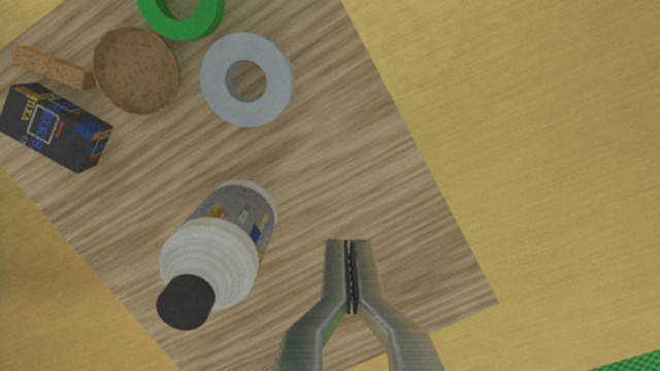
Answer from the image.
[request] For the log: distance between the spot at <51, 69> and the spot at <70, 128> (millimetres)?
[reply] ~48 mm
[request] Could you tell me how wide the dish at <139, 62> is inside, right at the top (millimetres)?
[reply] ~65 mm
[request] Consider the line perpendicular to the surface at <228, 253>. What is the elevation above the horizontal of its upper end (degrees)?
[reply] ~35°
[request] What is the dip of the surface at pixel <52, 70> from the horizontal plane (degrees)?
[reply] ~0°
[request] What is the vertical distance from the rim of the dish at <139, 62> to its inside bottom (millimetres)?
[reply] ~10 mm
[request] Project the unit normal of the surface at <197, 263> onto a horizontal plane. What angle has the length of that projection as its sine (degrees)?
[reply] ~55°
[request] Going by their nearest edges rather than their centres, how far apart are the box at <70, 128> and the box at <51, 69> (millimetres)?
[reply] ~11 mm
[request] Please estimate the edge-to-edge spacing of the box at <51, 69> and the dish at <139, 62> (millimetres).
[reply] ~7 mm
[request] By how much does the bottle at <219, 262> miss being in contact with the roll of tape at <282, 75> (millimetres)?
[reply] ~51 mm
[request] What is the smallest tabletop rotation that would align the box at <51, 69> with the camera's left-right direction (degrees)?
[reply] ~21°
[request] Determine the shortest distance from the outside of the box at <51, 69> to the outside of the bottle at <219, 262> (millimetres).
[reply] ~127 mm
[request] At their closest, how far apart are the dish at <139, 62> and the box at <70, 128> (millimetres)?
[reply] ~22 mm
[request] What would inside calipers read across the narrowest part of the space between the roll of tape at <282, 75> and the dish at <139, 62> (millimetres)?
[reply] ~19 mm
